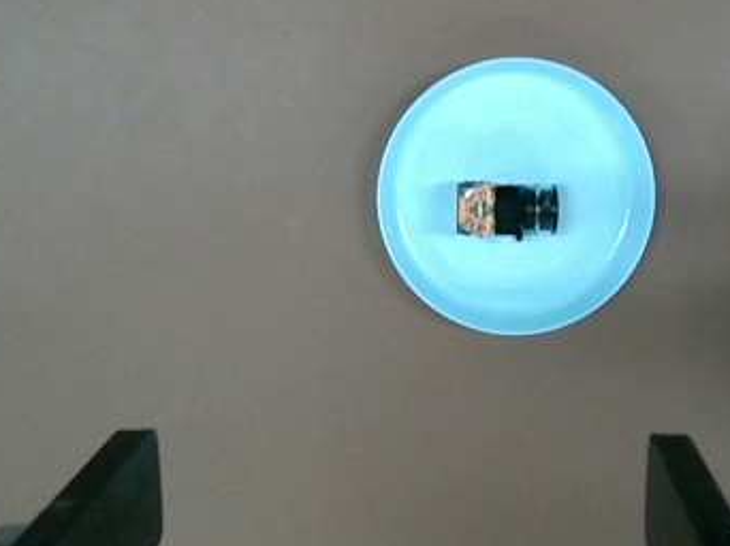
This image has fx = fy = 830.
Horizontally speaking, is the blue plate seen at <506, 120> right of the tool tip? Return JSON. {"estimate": true}
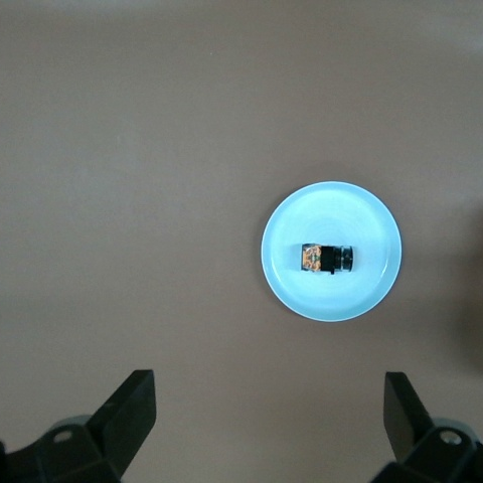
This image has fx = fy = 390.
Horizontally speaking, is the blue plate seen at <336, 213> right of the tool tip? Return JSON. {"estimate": true}
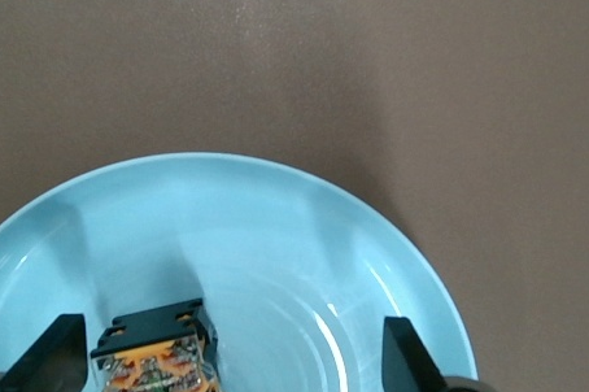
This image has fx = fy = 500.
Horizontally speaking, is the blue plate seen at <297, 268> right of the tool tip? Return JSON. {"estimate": true}
